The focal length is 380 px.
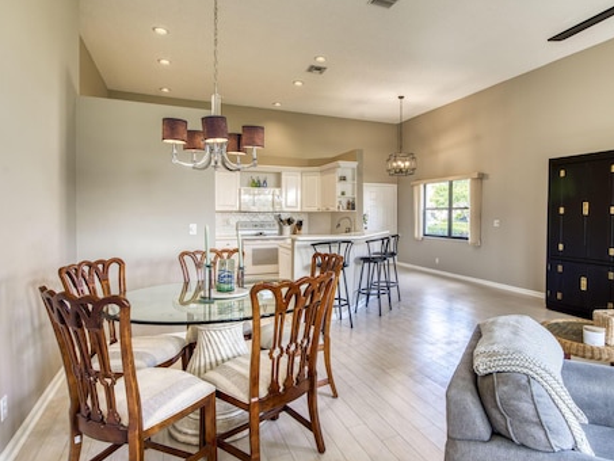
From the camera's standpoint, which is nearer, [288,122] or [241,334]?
[241,334]

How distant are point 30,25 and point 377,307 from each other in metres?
4.69

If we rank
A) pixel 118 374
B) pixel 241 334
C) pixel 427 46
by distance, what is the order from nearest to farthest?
pixel 118 374
pixel 241 334
pixel 427 46

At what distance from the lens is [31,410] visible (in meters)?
2.75

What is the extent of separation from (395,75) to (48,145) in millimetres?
4841

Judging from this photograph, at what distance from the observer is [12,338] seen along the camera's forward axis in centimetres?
252

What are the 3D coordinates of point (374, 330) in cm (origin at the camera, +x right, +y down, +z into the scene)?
(81, 115, 441)

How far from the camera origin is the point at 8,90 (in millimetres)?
2360

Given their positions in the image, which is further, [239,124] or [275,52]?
[239,124]

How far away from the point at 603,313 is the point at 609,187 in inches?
106

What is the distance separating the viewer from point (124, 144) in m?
4.24

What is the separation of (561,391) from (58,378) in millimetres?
3627

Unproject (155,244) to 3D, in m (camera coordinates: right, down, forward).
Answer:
(-1.66, 0.15, 4.44)

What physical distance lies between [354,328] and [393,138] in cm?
613

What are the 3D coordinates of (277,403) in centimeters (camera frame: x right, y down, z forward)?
(-14, 89, 205)

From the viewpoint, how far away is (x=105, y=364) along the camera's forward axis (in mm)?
1647

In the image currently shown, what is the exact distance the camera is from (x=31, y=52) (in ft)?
8.78

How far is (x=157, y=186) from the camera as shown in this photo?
4421mm

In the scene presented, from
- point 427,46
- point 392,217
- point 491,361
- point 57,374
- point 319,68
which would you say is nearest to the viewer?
point 491,361

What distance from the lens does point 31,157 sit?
9.02 ft

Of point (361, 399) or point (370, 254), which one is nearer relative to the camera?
point (361, 399)

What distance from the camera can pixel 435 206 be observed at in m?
8.11

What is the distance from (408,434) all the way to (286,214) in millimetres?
6387
